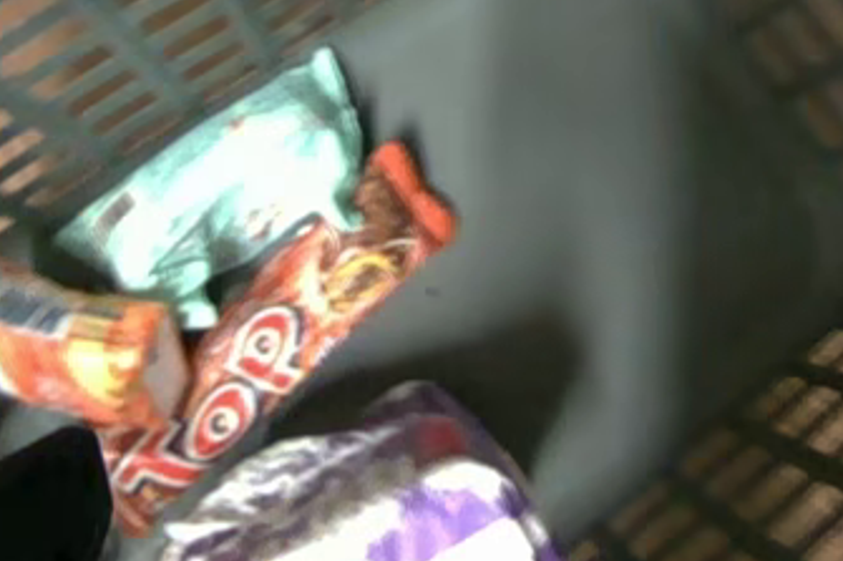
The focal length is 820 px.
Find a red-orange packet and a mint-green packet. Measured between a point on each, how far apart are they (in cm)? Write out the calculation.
Red-orange packet: pixel (280, 343), depth ≈ 33.4 cm
Mint-green packet: pixel (222, 187), depth ≈ 30.7 cm
Difference in the image plane ≈ 6.5 cm
Depth difference = 33.4 - 30.7 = 2.7 cm
Straight-line distance = √(difference in the image plane² + depth difference²) = √(6.5² + 2.7²) = 7.0 cm
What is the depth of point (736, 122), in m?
0.380
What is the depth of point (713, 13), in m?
0.379
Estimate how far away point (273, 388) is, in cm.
33.2
